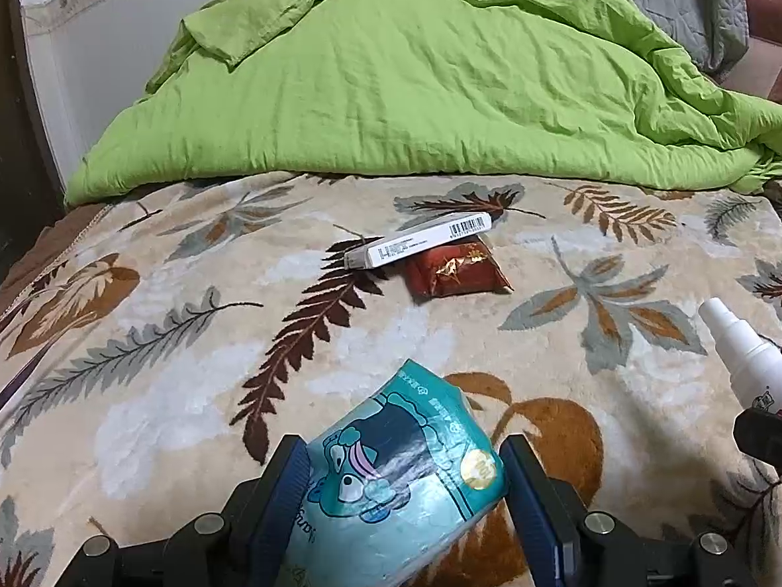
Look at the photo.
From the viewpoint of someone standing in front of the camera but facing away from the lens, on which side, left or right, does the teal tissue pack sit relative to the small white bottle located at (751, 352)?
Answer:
left
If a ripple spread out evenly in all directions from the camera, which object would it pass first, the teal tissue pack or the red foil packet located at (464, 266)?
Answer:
the teal tissue pack
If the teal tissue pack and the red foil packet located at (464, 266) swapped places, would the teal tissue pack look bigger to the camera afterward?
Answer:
no
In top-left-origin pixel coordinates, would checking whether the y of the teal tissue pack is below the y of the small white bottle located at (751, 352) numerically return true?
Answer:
no
